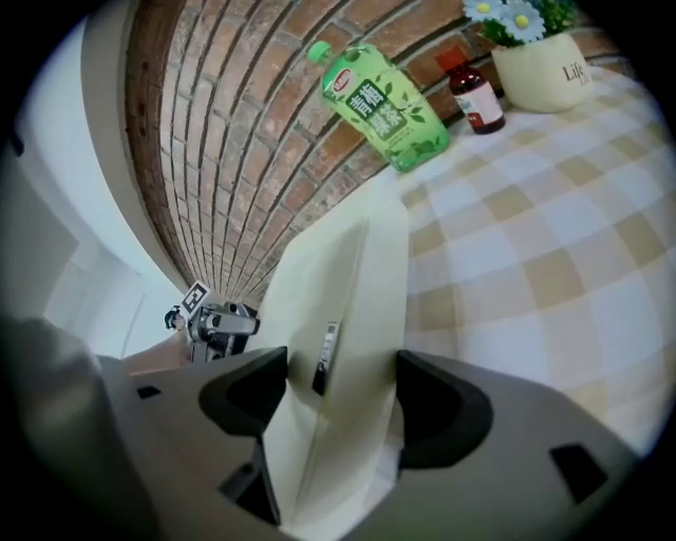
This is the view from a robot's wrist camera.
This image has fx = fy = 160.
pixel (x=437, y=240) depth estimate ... 12.7 cm
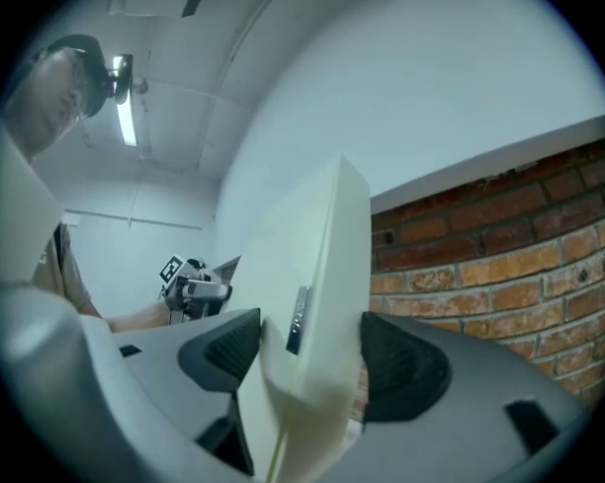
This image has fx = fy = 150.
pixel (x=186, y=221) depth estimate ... 216.0 cm
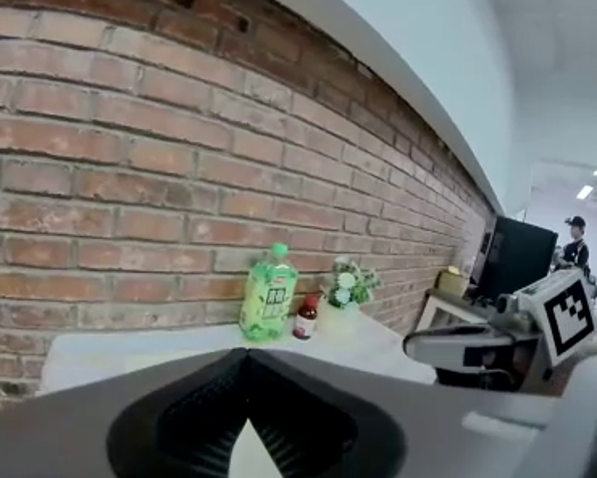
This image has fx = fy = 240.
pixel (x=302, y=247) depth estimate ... 59.9 cm
